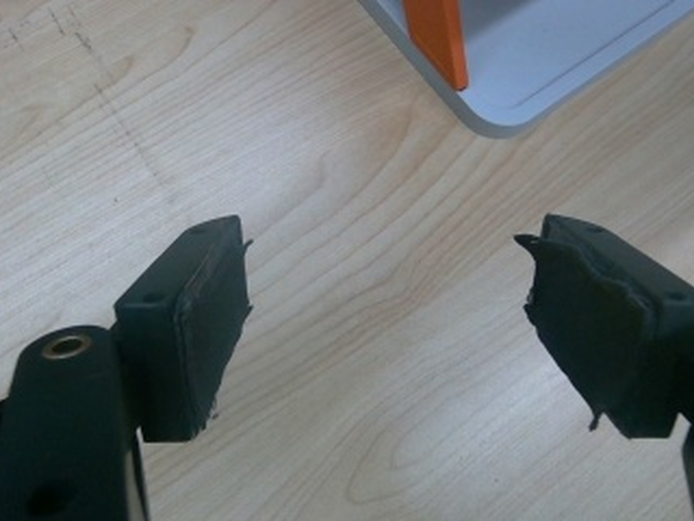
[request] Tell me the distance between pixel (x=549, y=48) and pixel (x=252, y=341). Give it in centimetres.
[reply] About 20.8 centimetres.
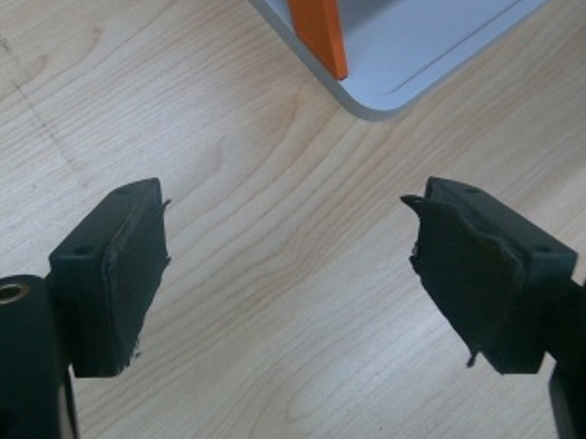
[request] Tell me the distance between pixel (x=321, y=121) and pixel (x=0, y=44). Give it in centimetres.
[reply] About 18.2 centimetres.
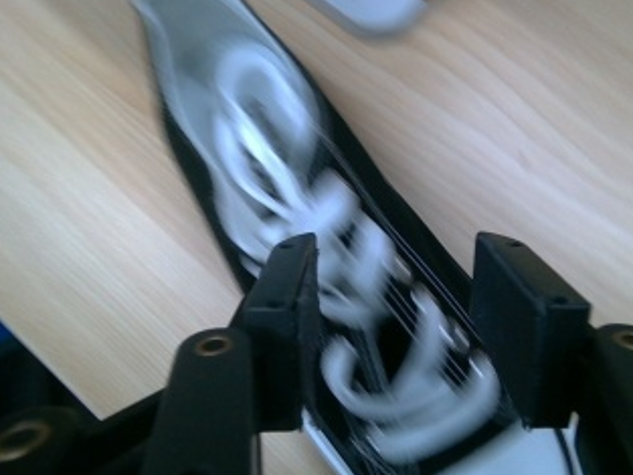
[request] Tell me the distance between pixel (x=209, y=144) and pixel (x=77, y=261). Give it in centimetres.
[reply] About 8.6 centimetres.
